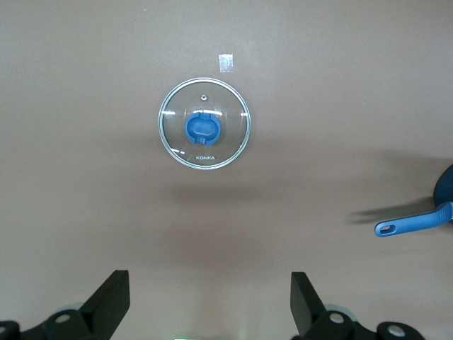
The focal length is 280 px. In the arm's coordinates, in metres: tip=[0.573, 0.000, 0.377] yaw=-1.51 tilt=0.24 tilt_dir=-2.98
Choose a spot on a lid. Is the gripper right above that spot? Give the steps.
Lid: at (204, 134)
Where the gripper would land: (218, 141)
Gap right in the picture ~ -0.024 m
Gap up in the picture ~ 0.020 m
Picture right, in the arm's axes = (cos(yaw), sin(yaw)) = (cos(-1.51), sin(-1.51)) = (0.061, -0.998)
Picture up, in the arm's axes = (-sin(yaw), cos(yaw)) = (0.998, 0.061)
Move = gap right * picture right + gap up * picture up = -0.024 * (0.061, -0.998) + 0.020 * (0.998, 0.061) = (0.018, 0.025) m
Goal = tip + move = (0.573, 0.000) + (0.018, 0.025) = (0.591, 0.025) m
Distance to move = sqrt(0.018**2 + 0.025**2) = 0.031 m
Lined up (within 0.02 m)? 0.031 >= 0.02, so no
